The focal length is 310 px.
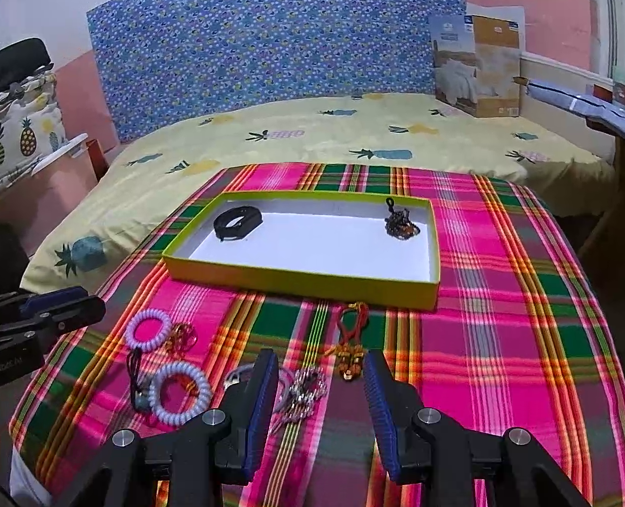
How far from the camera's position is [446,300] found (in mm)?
259

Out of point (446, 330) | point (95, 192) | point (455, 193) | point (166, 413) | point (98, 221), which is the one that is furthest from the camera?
point (95, 192)

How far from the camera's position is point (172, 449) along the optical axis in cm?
6.4

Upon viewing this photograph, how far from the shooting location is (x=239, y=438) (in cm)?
6.9

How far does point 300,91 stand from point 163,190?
0.989m

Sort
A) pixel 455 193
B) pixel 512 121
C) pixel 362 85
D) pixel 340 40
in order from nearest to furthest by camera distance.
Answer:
pixel 455 193
pixel 512 121
pixel 340 40
pixel 362 85

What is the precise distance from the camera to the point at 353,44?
4.158ft

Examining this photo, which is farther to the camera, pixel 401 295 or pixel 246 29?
pixel 246 29

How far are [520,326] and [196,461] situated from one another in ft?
0.896

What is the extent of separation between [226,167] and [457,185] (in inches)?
23.46

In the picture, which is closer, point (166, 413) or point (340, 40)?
point (166, 413)

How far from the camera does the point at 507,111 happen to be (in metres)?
1.172

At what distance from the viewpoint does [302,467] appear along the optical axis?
0.518 feet

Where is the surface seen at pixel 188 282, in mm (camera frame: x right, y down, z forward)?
(-134, 30, 315)

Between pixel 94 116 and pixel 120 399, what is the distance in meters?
1.595

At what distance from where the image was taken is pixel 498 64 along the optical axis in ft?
3.345

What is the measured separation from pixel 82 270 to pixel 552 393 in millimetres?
876

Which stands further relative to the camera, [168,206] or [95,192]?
[95,192]

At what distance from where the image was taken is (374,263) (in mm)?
309

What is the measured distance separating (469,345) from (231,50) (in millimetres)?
1529

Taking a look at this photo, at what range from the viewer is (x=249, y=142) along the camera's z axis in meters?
0.958

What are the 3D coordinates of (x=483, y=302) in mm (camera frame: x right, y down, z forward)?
(159, 43, 252)

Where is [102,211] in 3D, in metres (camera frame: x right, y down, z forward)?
(-0.554, -0.123, 0.669)
